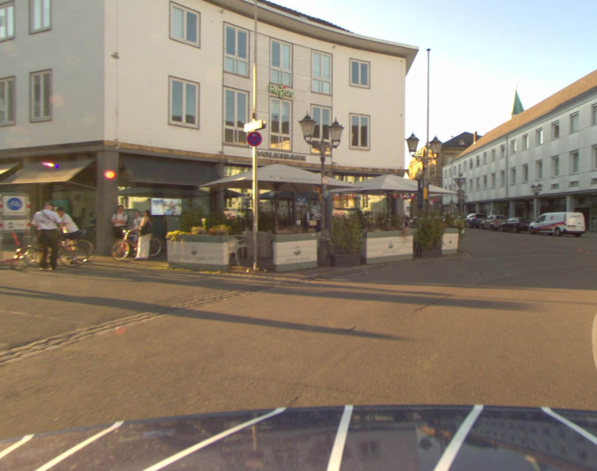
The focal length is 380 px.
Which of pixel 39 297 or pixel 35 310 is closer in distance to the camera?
pixel 35 310

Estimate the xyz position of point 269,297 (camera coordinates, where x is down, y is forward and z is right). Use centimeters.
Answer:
(124, 807, -50)

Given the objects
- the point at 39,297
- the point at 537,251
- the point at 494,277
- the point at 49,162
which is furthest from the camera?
the point at 49,162

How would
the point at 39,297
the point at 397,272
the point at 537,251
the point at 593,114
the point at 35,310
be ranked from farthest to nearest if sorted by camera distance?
the point at 593,114 → the point at 537,251 → the point at 397,272 → the point at 39,297 → the point at 35,310

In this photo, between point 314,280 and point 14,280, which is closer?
point 314,280

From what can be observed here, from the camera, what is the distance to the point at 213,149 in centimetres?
1739

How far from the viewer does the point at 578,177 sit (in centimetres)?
3083

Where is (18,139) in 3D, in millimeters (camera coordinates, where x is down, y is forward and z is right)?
(-3922, 16988, -11038)

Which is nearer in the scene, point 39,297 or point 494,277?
point 39,297

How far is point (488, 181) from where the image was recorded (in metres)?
52.1

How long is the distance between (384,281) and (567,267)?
6.08 metres

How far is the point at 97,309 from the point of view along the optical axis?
7.38 meters

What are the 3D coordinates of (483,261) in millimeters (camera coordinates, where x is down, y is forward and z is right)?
(899, 12563, 6470)

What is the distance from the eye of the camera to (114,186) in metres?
15.1

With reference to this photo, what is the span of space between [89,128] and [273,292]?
10.8 m

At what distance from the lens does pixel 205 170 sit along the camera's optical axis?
17.3m

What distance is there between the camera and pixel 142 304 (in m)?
7.70

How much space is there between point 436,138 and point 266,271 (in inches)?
304

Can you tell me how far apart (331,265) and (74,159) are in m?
11.1

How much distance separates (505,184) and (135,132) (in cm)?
4610

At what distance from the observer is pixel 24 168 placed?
17036 mm

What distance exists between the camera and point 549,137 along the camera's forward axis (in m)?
35.5

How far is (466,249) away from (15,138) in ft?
64.4
